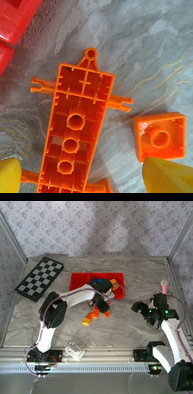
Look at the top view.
Question: With 4 centimetres more along my pointing direction, would I still be short of the small square orange lego at x=160, y=138? Yes or no?
Answer: No.

Question: With 3 centimetres more along my pointing direction, would I still be short of the long orange plate at x=76, y=138? Yes or no?
Answer: No.

Question: Need the left-right offset of the small square orange lego at x=160, y=138 wrt the fingertips. A rough figure will do.
Answer: Right: 6 centimetres.

